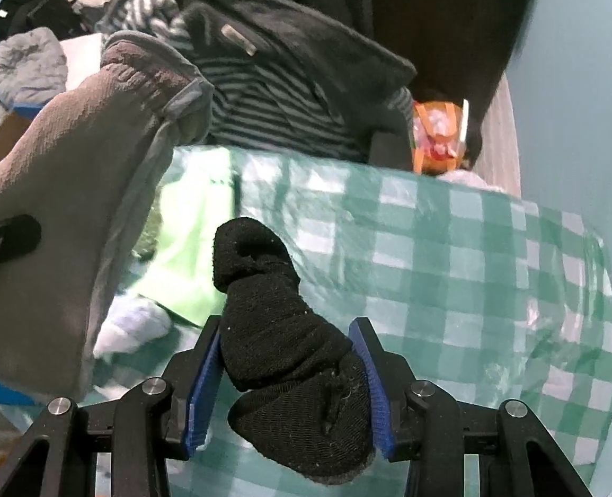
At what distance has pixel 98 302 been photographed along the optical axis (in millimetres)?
144

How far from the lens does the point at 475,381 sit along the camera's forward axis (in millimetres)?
228

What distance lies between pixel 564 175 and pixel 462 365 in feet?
1.410

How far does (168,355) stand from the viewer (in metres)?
0.257

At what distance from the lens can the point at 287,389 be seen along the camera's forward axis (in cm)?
9.0

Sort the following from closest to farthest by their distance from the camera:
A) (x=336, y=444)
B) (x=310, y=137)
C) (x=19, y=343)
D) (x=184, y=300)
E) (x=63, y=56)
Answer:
(x=336, y=444) < (x=19, y=343) < (x=184, y=300) < (x=310, y=137) < (x=63, y=56)

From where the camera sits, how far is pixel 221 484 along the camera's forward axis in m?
0.212

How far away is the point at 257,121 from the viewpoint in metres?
0.517

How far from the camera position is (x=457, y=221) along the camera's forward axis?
0.285 metres

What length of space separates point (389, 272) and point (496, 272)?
0.103 meters

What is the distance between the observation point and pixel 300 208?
302 millimetres

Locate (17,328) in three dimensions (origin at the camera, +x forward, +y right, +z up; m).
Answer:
(0.118, -0.151, -0.043)

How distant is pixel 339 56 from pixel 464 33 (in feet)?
2.091

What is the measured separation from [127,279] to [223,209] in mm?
121

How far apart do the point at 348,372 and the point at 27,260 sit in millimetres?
156

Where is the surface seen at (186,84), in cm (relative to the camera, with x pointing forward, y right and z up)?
(15.1, -6.3, 8.8)

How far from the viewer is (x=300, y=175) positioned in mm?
316

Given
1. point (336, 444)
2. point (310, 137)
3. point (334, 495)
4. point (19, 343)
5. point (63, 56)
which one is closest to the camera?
point (336, 444)

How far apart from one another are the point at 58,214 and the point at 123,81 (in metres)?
0.076

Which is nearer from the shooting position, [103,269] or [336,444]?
[336,444]

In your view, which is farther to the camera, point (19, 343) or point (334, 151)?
point (334, 151)

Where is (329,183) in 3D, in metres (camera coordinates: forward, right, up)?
(0.310, 0.023, 0.062)

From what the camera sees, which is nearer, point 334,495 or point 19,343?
point 19,343
